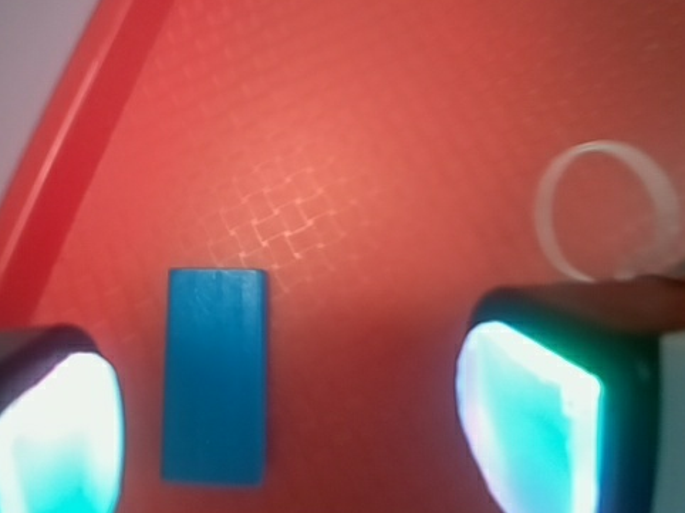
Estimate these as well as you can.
Q1. What would the blue block at column 215, row 373 measure tip to tip? Answer in cm. Digits only.
A1. 5.9

Q2. Find the depth of the blue block at column 215, row 373. Answer in cm. Digits only.
A2. 13.2

Q3. What width must the gripper clear to close on the blue block at column 215, row 373? Answer in cm. Digits only.
A3. 2.8

